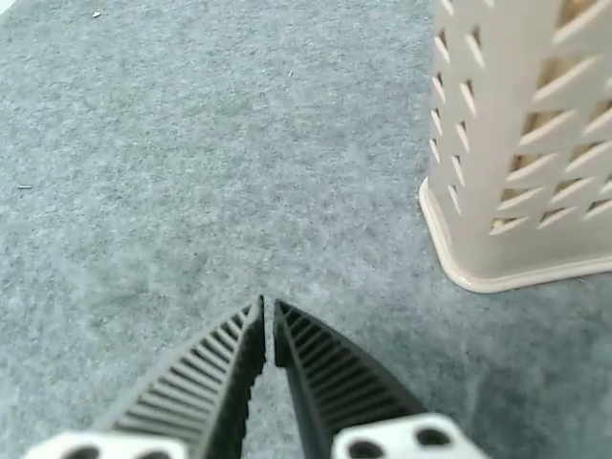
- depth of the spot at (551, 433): 14.3 cm
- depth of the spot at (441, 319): 16.7 cm
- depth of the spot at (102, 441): 7.1 cm
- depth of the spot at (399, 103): 23.6 cm
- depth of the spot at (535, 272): 16.6 cm
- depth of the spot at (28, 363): 18.5 cm
